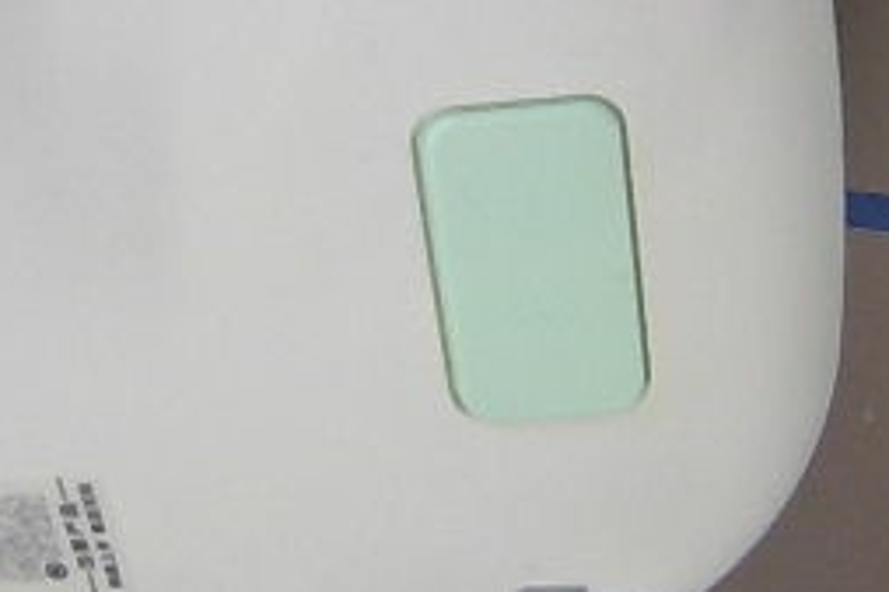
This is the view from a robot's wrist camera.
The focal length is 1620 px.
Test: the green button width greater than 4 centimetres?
no
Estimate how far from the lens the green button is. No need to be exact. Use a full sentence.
In this image, the depth of the green button is roughly 20 centimetres.
